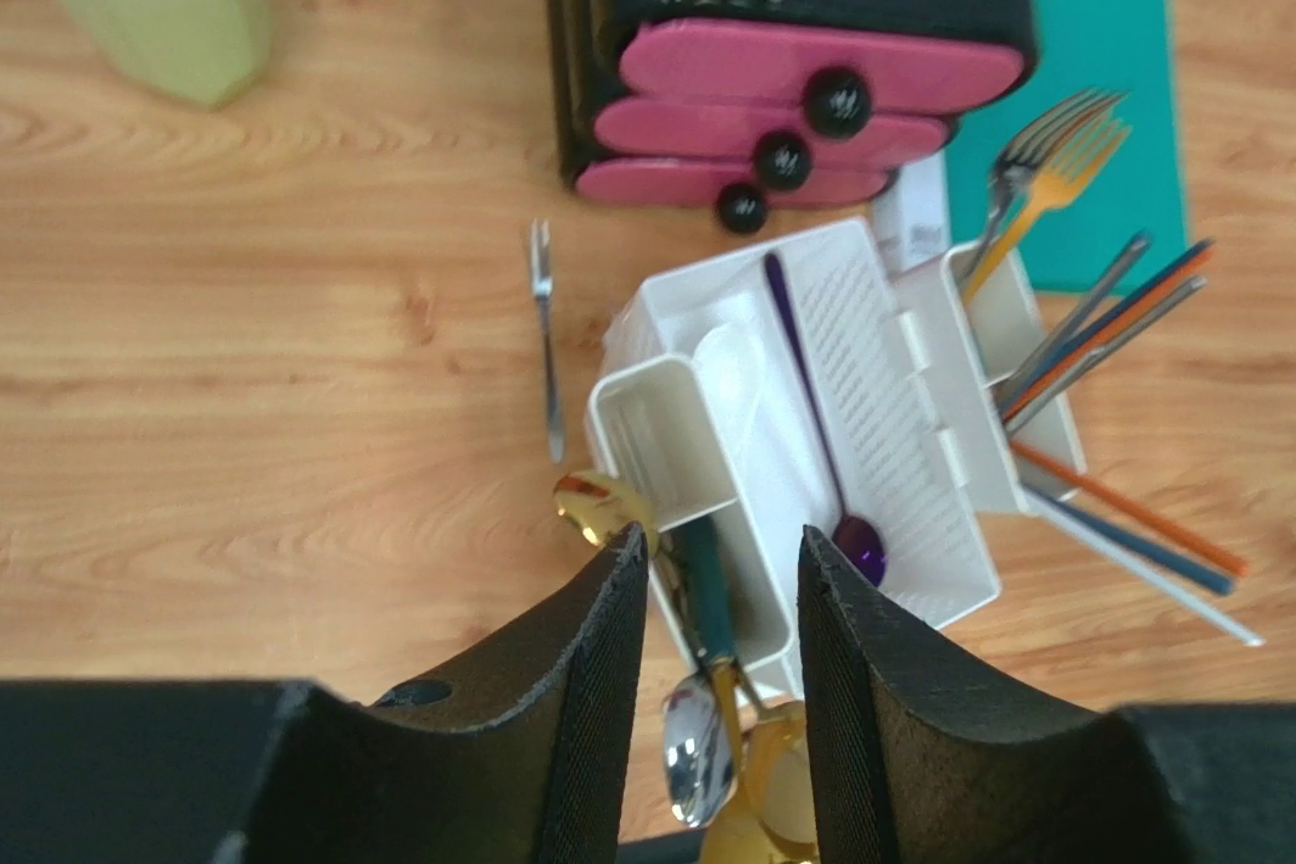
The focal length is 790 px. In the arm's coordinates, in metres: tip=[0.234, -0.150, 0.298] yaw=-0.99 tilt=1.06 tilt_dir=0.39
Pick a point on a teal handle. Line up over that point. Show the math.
Teal handle: at (696, 534)
Spot straight below the gripper: (549, 559)
Offset right in the image ≈ 0.046 m
Offset up in the image ≈ 0.010 m
Image right, in the arm's axes = (cos(yaw), sin(yaw)) = (cos(-0.99), sin(-0.99)) = (0.549, -0.836)
Image up, in the arm's axes = (-sin(yaw), cos(yaw)) = (0.836, 0.549)
Move = offset right × image right + offset up × image up = 0.046 × (0.549, -0.836) + 0.010 × (0.836, 0.549) = (0.034, -0.033) m
Goal = tip + move = (0.234, -0.150) + (0.034, -0.033) = (0.268, -0.183) m
Length of the move = √(0.034² + (-0.033)²) = 0.047 m
Lined up before the move (within 0.02 m)? 0.047 ≥ 0.02, so no
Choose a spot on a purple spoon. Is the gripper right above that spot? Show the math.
Purple spoon: at (869, 540)
Spot straight below the gripper: (549, 559)
Offset right in the image ≈ 0.169 m
Offset up in the image ≈ 0.012 m
Image right, in the arm's axes = (cos(yaw), sin(yaw)) = (cos(-0.99), sin(-0.99)) = (0.549, -0.836)
Image up, in the arm's axes = (-sin(yaw), cos(yaw)) = (0.836, 0.549)
Move = offset right × image right + offset up × image up = 0.169 × (0.549, -0.836) + 0.012 × (0.836, 0.549) = (0.103, -0.135) m
Goal = tip + move = (0.234, -0.150) + (0.103, -0.135) = (0.337, -0.285) m
Length of the move = √(0.103² + (-0.135)²) = 0.170 m
Lined up (within 0.02 m)? 0.170 ≥ 0.02, so no
